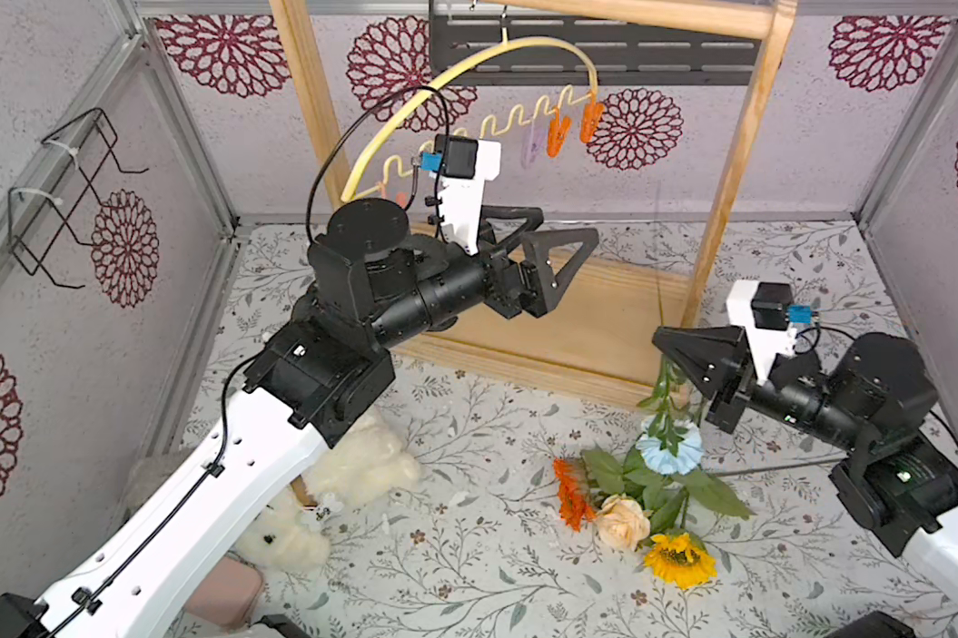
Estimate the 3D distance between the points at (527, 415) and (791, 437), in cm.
37.9
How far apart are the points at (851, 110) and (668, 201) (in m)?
0.34
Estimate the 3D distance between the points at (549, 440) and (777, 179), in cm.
65.8
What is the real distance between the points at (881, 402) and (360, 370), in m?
0.40
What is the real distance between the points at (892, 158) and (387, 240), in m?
1.03
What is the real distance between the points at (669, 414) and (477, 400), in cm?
35.0
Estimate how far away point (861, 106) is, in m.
1.12
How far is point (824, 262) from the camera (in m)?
1.18
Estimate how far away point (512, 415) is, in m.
0.99
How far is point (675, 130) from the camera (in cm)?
115.1
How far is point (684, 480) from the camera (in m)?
0.88
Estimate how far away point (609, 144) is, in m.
1.18
